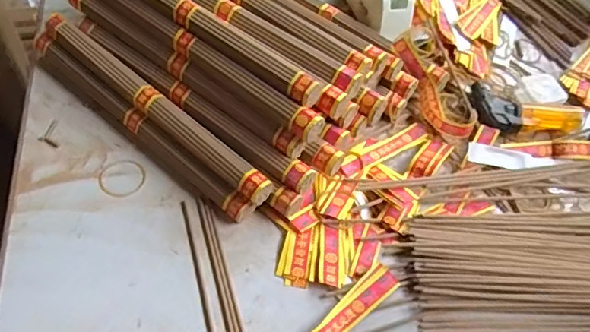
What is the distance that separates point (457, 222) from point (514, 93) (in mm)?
220

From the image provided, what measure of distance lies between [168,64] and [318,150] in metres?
0.175

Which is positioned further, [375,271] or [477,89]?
[477,89]

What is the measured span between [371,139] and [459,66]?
16.5cm

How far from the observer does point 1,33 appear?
75.9 cm

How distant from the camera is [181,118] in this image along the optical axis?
1.637 ft

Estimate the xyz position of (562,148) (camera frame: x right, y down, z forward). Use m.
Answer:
(0.289, -0.017, 0.566)

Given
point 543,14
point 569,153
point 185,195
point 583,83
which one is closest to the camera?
point 185,195

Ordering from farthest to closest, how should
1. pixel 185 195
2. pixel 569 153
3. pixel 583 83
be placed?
1. pixel 583 83
2. pixel 569 153
3. pixel 185 195

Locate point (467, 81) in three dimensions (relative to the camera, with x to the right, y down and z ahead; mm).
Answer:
(202, -97, 616)

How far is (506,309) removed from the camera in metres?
0.447

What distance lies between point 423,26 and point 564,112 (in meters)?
0.192

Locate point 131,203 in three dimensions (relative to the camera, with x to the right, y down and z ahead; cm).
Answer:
(-15.8, 3.6, 47.2)

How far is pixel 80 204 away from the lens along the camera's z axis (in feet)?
1.519

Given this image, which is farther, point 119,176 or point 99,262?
point 119,176

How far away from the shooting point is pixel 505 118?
571mm

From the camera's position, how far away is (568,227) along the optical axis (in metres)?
0.514

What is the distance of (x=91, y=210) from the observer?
46.1cm

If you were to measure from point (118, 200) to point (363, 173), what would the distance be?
9.61 inches

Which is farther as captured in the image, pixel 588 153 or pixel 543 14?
pixel 543 14

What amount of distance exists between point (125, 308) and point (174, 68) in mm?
240

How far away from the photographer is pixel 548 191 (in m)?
0.539

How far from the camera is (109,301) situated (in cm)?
40.6
